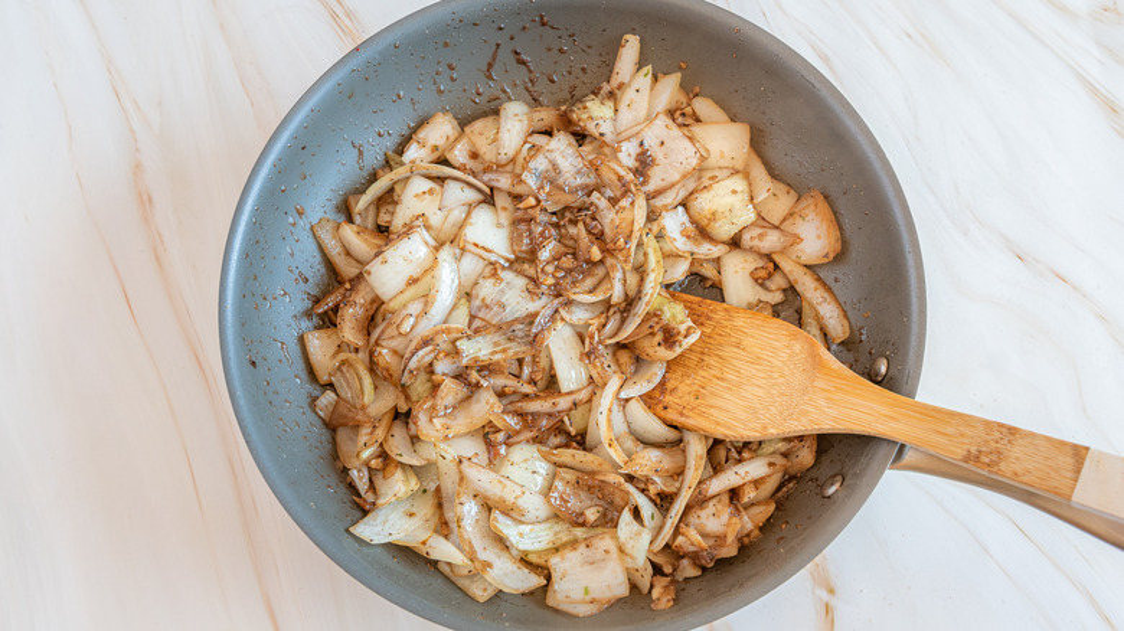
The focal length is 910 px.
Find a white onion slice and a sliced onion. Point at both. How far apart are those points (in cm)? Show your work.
White onion slice: at (683, 486), depth ≈ 38.6 cm
Sliced onion: at (412, 172), depth ≈ 40.5 cm
Offset across the image ≈ 18.0 cm
Depth offset = 40.5 − 38.6 = 1.9 cm
Distance = √(offset across the image² + depth offset²) = √(18.0² + 1.9²) = 18.1 cm
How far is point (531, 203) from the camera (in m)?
0.401
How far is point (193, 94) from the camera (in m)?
0.440
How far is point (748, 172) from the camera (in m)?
0.416
